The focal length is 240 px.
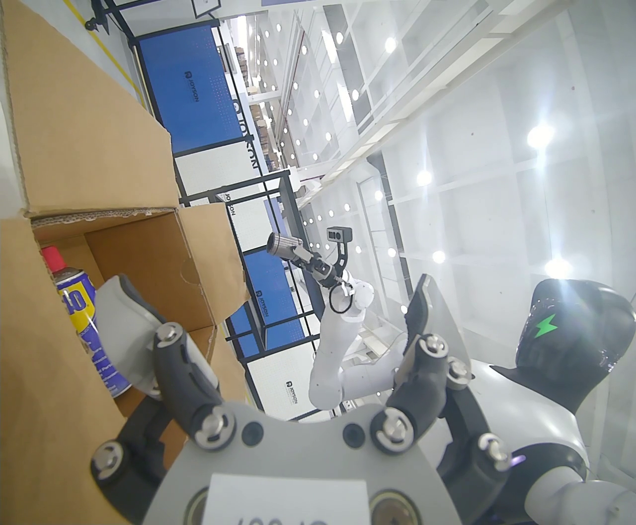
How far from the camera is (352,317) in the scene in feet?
2.111

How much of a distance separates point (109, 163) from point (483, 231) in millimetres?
5492

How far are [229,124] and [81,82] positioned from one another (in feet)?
10.373

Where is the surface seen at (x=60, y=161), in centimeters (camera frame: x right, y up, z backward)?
(-15.3, 6.7, -13.8)

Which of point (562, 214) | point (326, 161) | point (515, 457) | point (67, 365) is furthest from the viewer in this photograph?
point (326, 161)

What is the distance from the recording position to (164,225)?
15.65 inches

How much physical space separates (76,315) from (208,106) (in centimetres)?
329.6

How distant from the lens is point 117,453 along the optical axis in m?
0.066

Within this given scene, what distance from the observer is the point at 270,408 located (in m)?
3.279

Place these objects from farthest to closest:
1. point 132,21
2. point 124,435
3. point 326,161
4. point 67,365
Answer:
point 326,161
point 132,21
point 67,365
point 124,435

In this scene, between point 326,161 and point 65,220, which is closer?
point 65,220

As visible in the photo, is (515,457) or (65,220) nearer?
(65,220)

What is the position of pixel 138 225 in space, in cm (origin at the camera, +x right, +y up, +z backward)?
(-27.6, 6.9, -38.8)

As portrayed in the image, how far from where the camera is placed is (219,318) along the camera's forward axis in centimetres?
46.7

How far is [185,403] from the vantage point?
0.071m

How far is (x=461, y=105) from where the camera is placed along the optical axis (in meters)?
4.056

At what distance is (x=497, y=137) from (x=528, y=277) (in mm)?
2432

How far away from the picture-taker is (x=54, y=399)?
0.098 metres

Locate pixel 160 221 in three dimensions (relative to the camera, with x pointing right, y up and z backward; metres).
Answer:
(-0.242, 0.076, -0.395)

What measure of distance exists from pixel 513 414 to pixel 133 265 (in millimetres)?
677

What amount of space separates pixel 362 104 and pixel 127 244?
6.782m

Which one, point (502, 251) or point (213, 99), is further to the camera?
point (502, 251)

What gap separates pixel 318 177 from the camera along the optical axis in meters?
7.639
